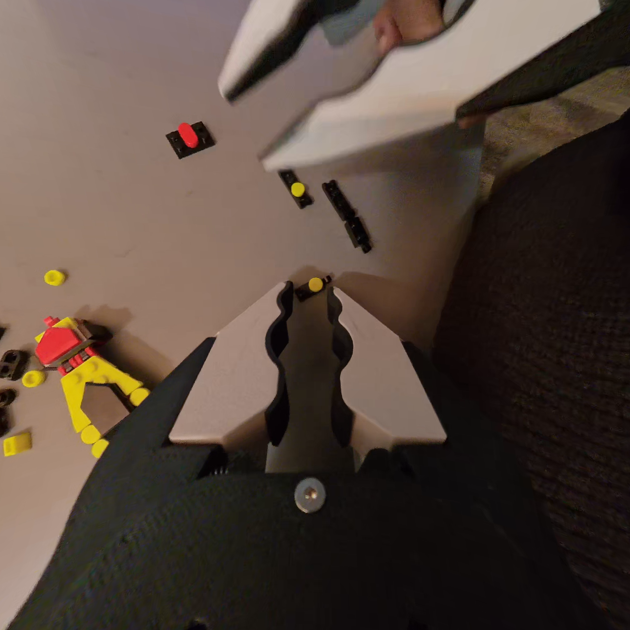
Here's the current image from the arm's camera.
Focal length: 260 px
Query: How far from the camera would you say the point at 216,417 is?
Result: approx. 6.9 cm
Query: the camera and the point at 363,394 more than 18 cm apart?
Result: no
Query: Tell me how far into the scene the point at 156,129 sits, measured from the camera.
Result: approx. 16.4 cm
